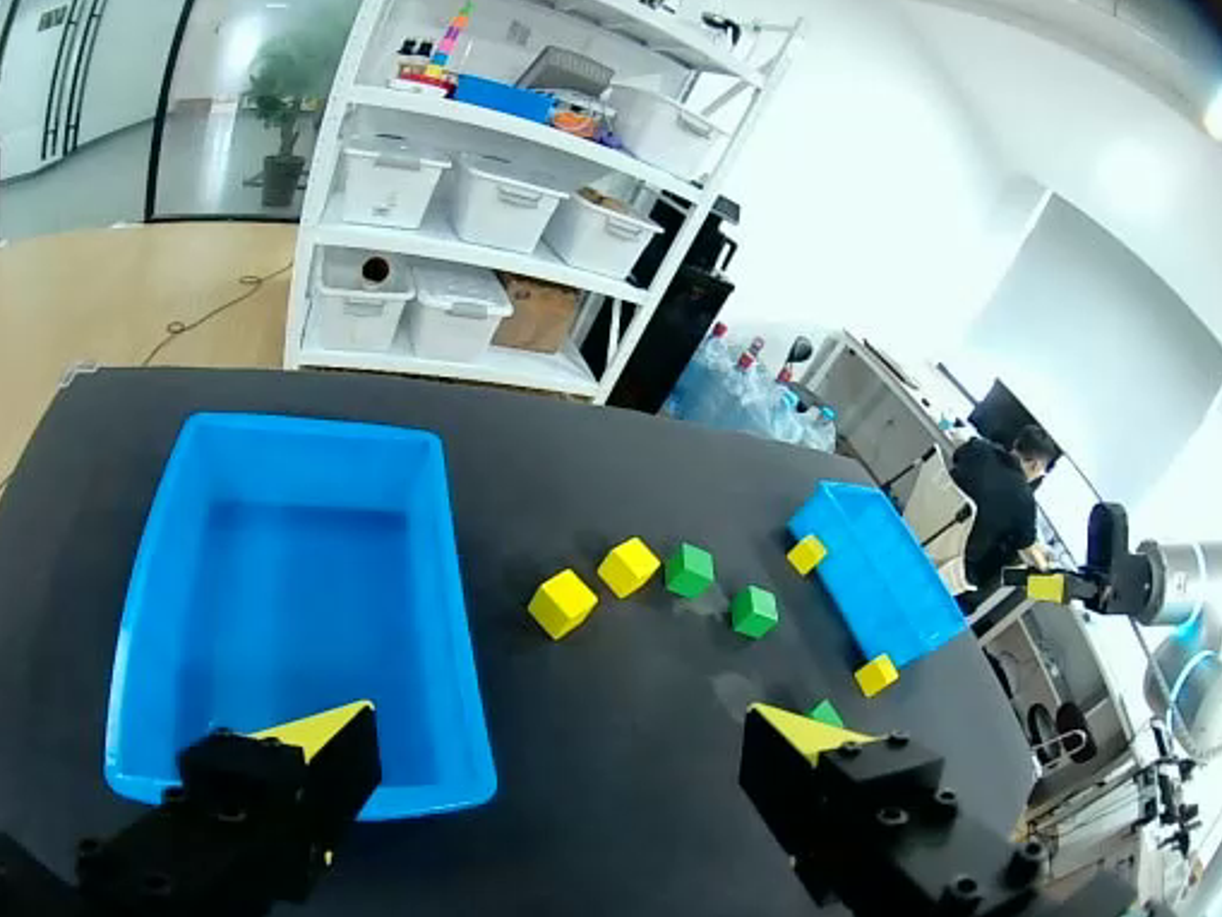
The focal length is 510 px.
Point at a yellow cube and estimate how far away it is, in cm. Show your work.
Location: (565, 601)
Endpoints: (540, 624), (583, 582)
Size in pixels = √((583 − 540)² + (624 − 582)²) = 60 px
Real size ≈ 4.0 cm
Distance from the camera = focal length × real size / size in pixels = 510 × 4.0 / 60 = 34.0 cm
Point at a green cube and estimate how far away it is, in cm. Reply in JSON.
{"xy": [752, 606], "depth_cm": 40.1}
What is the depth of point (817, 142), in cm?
150.9
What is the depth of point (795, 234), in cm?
185.8
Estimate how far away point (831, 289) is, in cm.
213.1
